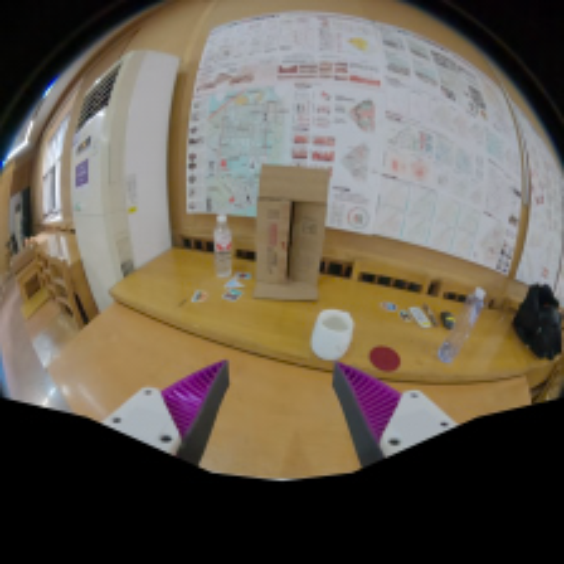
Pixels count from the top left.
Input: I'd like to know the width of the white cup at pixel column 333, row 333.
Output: 9.0 centimetres
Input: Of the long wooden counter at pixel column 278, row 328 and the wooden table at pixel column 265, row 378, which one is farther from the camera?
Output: the long wooden counter
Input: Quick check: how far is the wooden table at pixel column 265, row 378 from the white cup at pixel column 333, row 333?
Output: 20.0 centimetres
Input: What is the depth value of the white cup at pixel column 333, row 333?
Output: 44.4 centimetres
